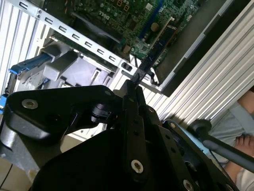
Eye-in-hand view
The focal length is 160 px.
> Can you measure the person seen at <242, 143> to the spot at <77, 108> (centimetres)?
107.2
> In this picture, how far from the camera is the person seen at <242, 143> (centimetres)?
87.6
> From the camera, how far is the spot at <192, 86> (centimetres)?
47.5
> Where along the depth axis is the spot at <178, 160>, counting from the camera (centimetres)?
7.4
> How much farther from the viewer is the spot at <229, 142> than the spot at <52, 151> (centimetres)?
73.2
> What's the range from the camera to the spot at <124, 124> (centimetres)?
8.4
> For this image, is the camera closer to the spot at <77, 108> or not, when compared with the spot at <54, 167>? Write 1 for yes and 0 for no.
0
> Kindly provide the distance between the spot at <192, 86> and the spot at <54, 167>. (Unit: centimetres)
47.9
